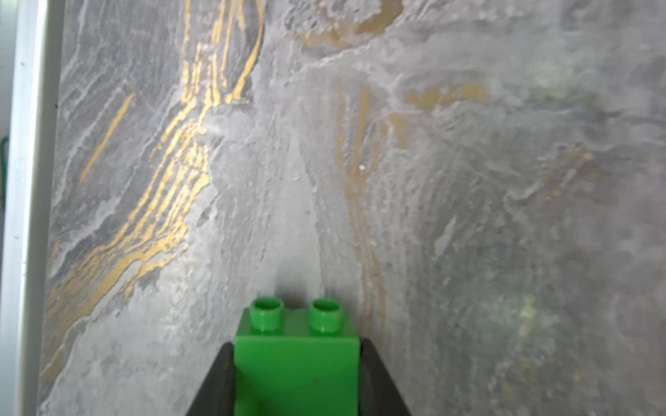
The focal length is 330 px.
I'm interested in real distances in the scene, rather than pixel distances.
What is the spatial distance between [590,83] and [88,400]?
0.18 meters

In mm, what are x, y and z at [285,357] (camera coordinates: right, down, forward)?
(-13, 35, 86)

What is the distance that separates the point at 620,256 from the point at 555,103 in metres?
0.04

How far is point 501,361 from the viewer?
11.2 centimetres

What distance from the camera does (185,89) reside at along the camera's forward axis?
9.3cm

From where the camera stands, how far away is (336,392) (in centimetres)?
8.9

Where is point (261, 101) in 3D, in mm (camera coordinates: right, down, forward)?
(-22, -30, 95)

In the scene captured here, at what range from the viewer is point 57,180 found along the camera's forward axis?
0.314 feet

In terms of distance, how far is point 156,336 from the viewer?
0.10m

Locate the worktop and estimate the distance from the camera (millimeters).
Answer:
(504, 138), 101 millimeters

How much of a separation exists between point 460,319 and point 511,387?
0.080 ft

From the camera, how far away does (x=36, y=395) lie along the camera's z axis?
10.8cm

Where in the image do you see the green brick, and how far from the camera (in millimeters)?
(297,373), 87 millimeters

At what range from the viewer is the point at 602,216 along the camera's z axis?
10.6 centimetres

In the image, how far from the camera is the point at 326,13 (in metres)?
0.09

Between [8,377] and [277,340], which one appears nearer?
[277,340]

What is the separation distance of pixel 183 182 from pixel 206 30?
44mm

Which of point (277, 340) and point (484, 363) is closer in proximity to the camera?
point (277, 340)
